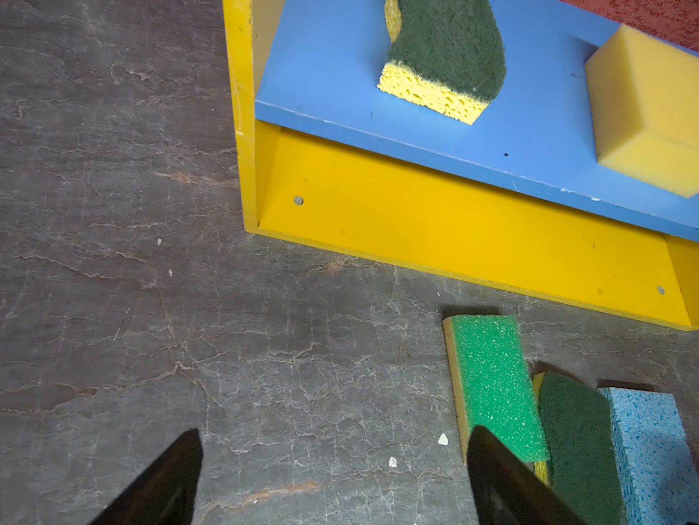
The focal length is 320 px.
[request] How many inches is the scourer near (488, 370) from the camera along each axis? The axes are x forward, y left, z up; give signed x, y, z.
[reply] (10.8, -5.3, -3.3)
